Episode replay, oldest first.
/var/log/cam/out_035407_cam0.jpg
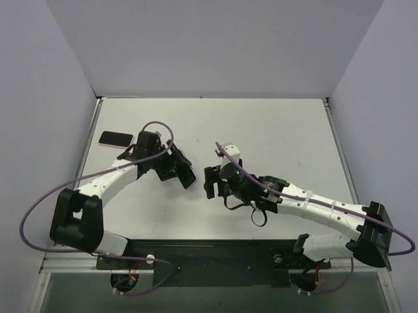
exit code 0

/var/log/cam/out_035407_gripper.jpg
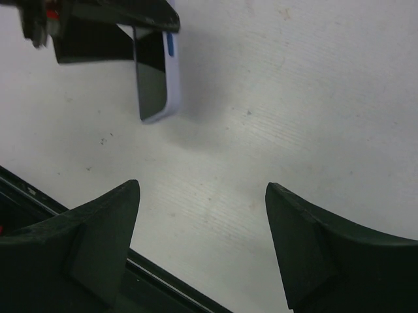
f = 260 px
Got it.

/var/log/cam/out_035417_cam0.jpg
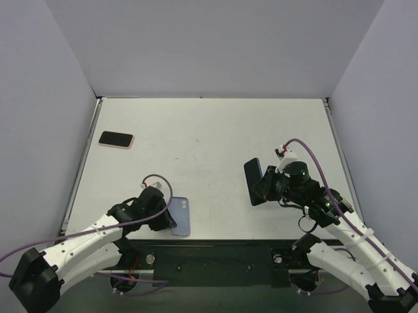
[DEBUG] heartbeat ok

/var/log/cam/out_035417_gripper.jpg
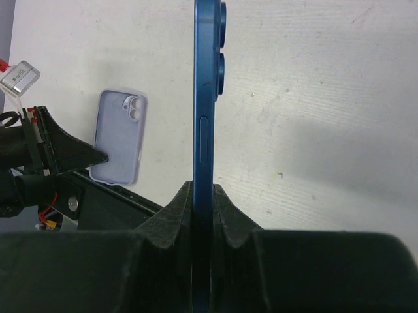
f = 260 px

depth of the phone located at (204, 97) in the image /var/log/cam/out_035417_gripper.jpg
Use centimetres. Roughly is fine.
9
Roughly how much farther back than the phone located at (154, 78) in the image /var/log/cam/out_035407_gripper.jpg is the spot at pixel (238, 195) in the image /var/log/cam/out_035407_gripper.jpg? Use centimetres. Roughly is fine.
9
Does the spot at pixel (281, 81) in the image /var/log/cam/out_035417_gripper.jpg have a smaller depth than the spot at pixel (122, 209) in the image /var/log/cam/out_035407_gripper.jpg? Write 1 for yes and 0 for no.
0
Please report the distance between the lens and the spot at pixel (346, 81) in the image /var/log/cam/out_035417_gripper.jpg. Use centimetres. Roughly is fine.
27
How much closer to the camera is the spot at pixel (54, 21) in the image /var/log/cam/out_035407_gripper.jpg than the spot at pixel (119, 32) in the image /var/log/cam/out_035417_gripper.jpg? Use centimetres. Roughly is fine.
26
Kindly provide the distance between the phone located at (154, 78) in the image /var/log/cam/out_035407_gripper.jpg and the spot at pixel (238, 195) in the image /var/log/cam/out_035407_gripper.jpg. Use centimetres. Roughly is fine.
16
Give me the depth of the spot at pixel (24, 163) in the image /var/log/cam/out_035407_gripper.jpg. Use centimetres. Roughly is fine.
38
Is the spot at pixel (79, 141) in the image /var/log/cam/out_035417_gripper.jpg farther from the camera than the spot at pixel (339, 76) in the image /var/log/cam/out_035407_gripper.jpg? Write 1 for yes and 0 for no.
1
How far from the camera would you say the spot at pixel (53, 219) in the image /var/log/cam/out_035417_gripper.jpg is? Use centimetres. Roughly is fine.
53
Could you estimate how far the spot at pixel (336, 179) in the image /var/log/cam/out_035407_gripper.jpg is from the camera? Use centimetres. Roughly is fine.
28
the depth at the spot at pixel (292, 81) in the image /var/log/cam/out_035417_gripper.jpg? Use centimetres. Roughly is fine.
30
